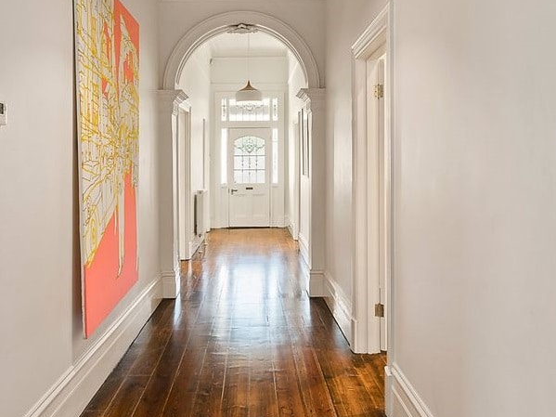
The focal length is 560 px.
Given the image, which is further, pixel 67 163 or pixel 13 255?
pixel 67 163

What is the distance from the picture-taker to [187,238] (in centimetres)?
767

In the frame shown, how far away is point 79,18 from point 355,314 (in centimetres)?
251

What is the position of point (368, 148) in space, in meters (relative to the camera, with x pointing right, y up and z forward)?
(0.60, 0.41, 3.71)

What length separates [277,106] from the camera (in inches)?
431

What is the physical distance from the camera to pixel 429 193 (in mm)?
2257

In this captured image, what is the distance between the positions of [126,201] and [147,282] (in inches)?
45.1

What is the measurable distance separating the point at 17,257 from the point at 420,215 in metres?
1.64

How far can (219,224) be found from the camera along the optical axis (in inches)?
443

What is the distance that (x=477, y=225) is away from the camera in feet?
5.70

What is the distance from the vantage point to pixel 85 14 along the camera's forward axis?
301cm

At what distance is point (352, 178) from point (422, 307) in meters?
1.66

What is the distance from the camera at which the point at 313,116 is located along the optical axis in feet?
17.5

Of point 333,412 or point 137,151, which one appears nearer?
point 333,412

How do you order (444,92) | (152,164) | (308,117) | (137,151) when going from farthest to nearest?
(308,117)
(152,164)
(137,151)
(444,92)

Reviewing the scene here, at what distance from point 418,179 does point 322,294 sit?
10.6 feet

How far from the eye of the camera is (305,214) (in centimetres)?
772

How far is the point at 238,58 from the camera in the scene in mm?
10709

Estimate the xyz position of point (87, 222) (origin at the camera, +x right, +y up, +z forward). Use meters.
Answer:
(-0.98, -0.07, 3.01)

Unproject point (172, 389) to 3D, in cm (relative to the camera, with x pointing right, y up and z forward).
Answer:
(-60, -104, 339)

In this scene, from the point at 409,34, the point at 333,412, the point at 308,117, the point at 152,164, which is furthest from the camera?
the point at 308,117

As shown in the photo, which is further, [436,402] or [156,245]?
[156,245]

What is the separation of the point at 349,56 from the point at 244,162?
7360mm
